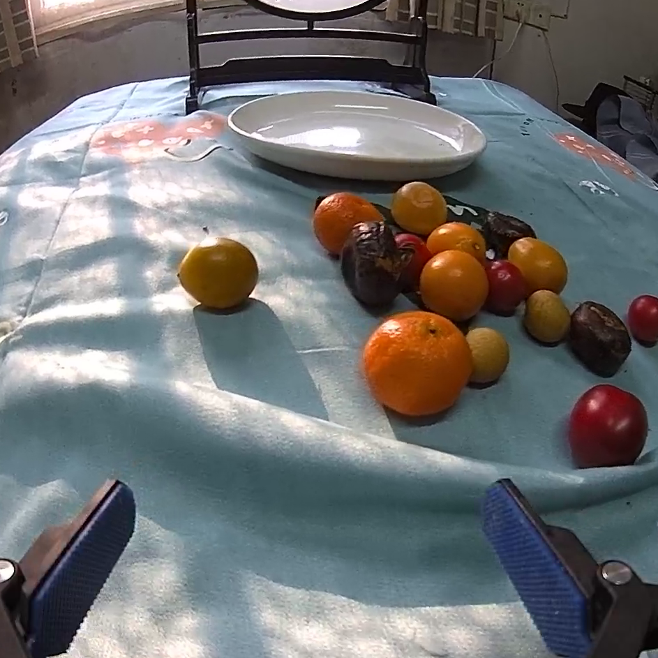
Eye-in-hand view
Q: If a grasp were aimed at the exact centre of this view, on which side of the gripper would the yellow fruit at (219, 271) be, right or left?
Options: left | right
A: left
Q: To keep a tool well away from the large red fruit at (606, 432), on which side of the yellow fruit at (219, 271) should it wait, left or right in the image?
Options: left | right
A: left
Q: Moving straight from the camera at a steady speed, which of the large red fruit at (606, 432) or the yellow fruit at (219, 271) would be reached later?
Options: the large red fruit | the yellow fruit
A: the yellow fruit
